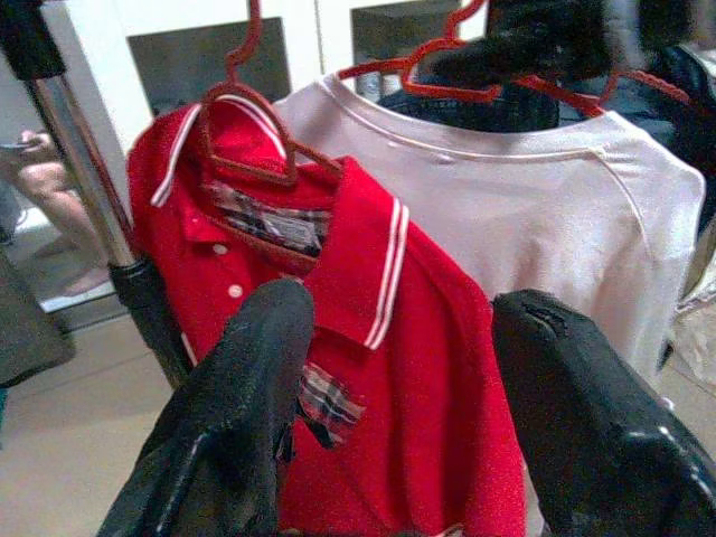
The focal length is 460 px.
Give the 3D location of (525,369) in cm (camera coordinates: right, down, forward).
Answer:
(3.0, 1.9, 8.4)

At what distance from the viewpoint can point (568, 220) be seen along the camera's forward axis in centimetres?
34.5

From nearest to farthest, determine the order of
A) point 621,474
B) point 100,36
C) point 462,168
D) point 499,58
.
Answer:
point 621,474 < point 499,58 < point 462,168 < point 100,36

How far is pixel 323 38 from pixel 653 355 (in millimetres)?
720

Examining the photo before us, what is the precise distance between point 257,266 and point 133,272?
9.6cm

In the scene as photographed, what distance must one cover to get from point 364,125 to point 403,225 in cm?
15.0

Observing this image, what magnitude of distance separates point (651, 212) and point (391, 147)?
20.3cm

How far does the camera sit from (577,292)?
36.0cm

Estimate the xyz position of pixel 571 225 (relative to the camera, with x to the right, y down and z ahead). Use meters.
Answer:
(0.159, -0.032, 0.345)

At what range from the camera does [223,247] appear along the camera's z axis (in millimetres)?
383

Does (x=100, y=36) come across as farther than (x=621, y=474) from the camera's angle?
Yes

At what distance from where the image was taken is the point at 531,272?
0.369 m

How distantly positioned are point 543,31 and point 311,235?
0.196 m

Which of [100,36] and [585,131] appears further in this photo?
[100,36]

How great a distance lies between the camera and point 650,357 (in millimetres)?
374

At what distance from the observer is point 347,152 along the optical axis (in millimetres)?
403

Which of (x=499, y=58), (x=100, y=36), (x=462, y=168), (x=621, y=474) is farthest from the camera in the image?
(x=100, y=36)

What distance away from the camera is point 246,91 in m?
0.313

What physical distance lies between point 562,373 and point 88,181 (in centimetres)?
30.9

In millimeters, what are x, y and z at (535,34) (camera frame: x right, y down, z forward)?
(103, -139, 269)

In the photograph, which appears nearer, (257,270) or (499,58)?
(499,58)

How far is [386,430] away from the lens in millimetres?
375

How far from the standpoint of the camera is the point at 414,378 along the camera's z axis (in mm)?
330
